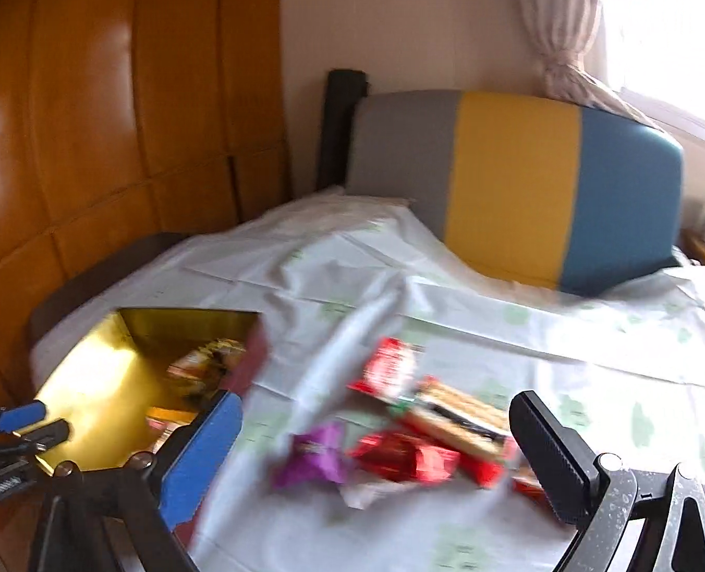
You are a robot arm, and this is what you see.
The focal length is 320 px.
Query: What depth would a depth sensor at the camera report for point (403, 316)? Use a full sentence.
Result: From the look of it, point (403, 316) is 0.402m from the camera.
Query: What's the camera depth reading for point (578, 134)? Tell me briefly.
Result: From the viewpoint of this photo, point (578, 134) is 0.653m away.
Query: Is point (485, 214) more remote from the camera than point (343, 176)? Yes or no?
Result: No.
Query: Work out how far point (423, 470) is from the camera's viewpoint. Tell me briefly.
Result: Point (423, 470) appears at a camera distance of 0.189m.
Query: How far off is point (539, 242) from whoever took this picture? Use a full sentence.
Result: From where the picture was taken, point (539, 242) is about 0.801m away.
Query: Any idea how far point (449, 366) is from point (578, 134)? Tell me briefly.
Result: Point (449, 366) and point (578, 134) sit about 0.799m from each other.
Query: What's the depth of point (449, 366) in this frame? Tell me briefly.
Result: The z-distance from the camera to point (449, 366) is 0.332m.
